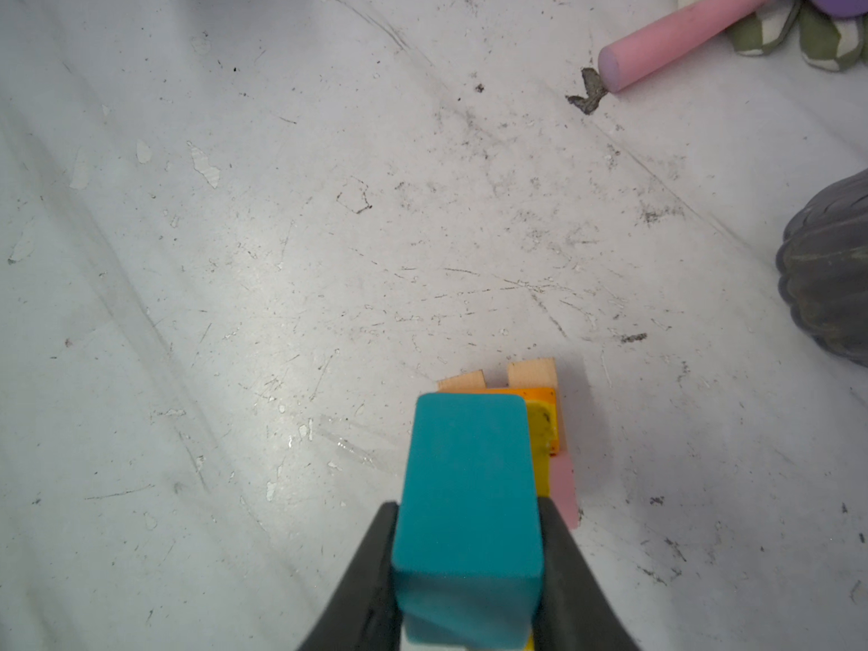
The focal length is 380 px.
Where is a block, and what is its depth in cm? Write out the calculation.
Pixel: (469, 537)
Edges: (398, 519), (539, 522)
Size in the image = √((539 - 398)² + (522 - 519)²) = 141 px
True size ≈ 2.9 cm
Distance = focal length × true size / size in the image = 380 × 2.9 / 141 = 7.8 cm
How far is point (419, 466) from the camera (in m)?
0.088
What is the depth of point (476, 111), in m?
0.255
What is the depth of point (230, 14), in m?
0.280
